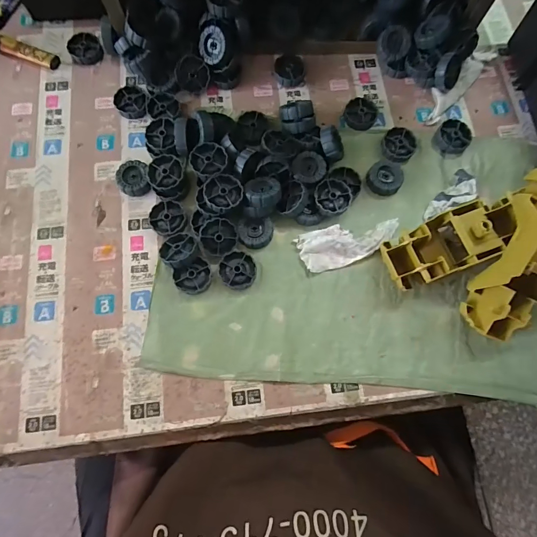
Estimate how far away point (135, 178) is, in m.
0.376
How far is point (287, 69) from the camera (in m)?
0.418
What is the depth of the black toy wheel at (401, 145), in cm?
40.5
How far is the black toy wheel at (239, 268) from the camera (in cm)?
36.2
